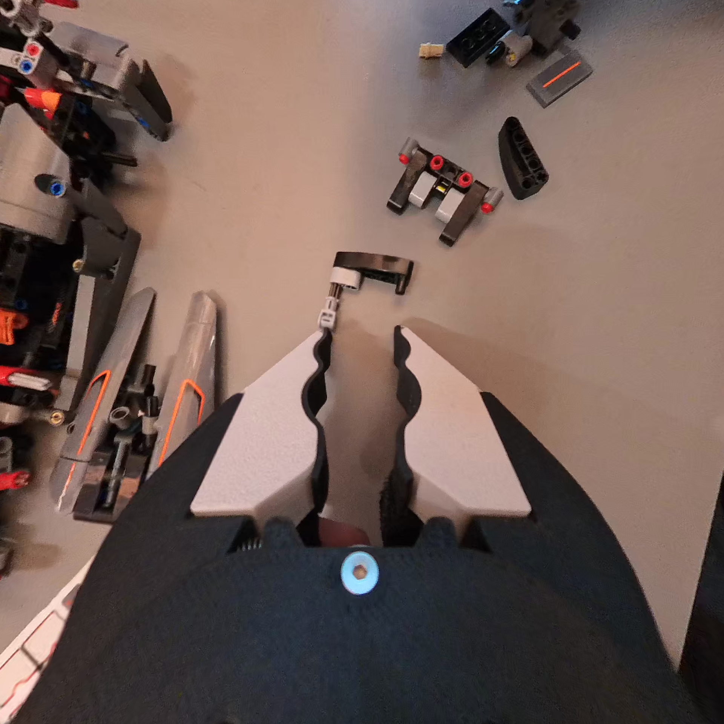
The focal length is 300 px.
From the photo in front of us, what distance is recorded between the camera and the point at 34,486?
15.2 cm

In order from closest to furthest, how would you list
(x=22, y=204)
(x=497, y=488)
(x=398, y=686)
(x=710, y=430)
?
(x=398, y=686)
(x=497, y=488)
(x=22, y=204)
(x=710, y=430)

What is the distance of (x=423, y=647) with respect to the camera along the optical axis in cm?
4.2

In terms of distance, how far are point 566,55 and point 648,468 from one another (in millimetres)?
220

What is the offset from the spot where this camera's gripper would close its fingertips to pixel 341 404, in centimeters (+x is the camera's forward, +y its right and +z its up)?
(0.3, -1.0, -3.7)

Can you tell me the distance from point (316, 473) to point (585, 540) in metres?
0.06

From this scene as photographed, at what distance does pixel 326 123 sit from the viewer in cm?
16.6

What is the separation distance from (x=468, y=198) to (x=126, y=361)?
0.18 metres

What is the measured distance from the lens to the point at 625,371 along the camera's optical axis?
15.3 cm

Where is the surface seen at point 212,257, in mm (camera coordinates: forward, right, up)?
(161, -79, 55)

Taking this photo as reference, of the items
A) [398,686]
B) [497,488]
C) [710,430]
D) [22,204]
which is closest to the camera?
[398,686]

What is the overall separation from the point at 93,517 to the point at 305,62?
0.818ft

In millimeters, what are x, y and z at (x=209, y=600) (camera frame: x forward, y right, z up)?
(46, -23, -36)

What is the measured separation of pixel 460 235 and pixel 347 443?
12.1cm

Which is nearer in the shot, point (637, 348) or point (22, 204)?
point (22, 204)

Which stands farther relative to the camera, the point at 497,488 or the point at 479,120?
the point at 479,120

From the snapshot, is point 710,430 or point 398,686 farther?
point 710,430

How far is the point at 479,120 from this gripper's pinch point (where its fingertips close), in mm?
132

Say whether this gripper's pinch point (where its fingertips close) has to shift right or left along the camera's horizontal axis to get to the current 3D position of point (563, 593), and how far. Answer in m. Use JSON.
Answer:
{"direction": "right", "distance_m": 0.033}

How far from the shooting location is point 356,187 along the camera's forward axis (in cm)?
16.3

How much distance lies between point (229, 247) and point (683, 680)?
1.257 feet

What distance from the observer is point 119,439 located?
0.13 m

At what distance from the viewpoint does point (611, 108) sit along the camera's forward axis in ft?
0.54

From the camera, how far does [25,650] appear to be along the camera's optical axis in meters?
0.15

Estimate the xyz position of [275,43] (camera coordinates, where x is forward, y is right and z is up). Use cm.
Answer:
(16.9, -4.8, 17.8)

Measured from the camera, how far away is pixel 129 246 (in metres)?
0.16

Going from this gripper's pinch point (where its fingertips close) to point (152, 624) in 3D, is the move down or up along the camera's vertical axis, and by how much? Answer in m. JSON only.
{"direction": "down", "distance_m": 0.053}
